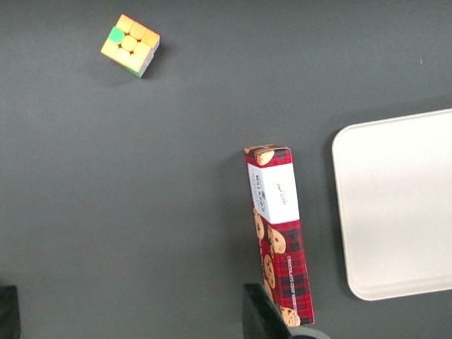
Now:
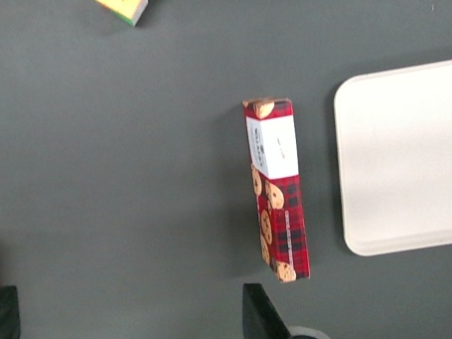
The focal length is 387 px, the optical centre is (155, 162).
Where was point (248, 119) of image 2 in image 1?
[250, 165]
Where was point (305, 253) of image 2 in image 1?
[308, 298]
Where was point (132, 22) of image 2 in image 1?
[139, 74]
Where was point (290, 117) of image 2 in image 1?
[290, 165]
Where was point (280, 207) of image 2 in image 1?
[282, 252]
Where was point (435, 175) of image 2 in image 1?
[435, 220]
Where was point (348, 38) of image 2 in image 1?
[343, 89]
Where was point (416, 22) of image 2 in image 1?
[407, 74]
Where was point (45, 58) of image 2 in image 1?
[56, 106]
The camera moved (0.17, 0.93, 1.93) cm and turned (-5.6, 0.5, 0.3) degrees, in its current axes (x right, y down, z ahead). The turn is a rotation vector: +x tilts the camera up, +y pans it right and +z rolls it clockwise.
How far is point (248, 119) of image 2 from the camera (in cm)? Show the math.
Match in image 1: (250, 165)
Lens distortion: small
Without the rotation = (250, 165) rotated by (5.6, -0.5, -0.3) degrees = (247, 127)
Disparity in y = 127 − 119 = 8 px, too small to triangulate
Estimated depth ≈ 52.3 cm
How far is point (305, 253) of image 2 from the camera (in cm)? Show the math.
Match in image 1: (308, 298)
Lens distortion: small
Without the rotation = (308, 298) rotated by (5.6, -0.5, -0.3) degrees = (300, 256)
Disparity in x = 300 − 305 = -5 px, too small to triangulate
Estimated depth ≈ 49.3 cm
